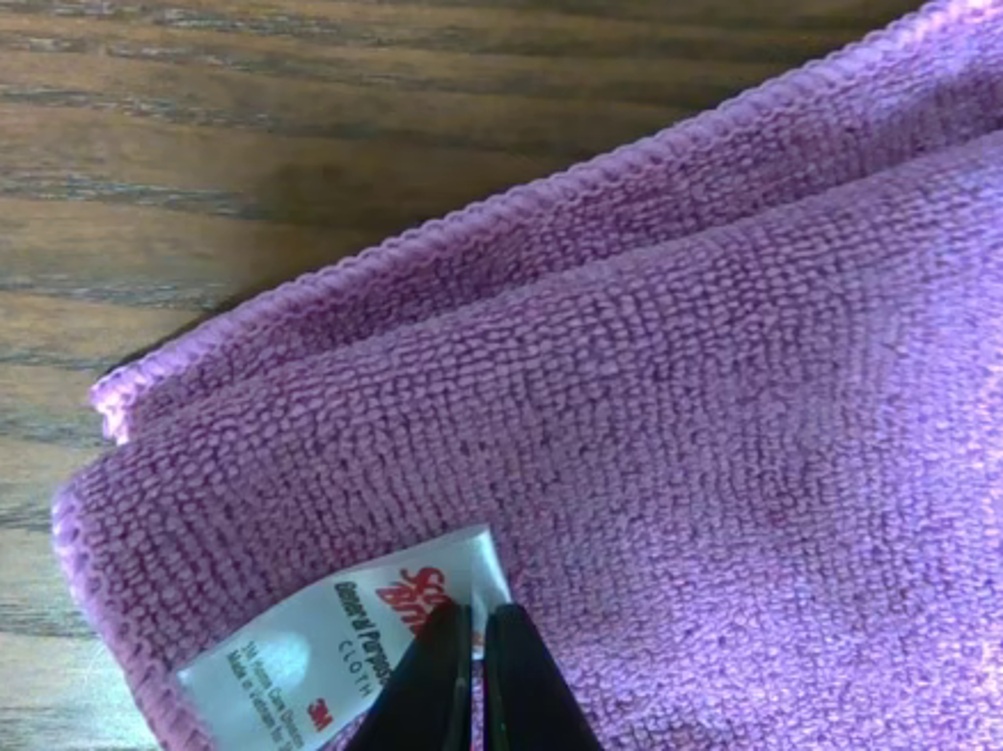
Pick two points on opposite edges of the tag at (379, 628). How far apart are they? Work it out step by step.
Physical span ~ 3.8 cm
Edges: (210, 732), (495, 557)
Span in pixels = sqrt((495 - 210)**2 + (732 - 557)**2) = 334 px
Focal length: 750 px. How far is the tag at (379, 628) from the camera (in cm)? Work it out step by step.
Distance from the camera = focal length * physical span / span in pixels = 750 * 3.8 / 334 = 8.5 cm
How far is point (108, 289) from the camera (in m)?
0.10
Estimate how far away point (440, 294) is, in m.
0.09
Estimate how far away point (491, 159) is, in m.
0.10
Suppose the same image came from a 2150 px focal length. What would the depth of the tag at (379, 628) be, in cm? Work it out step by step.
Distance from the camera = focal length * physical span / span in pixels = 2150 * 3.8 / 334 = 24.5 cm
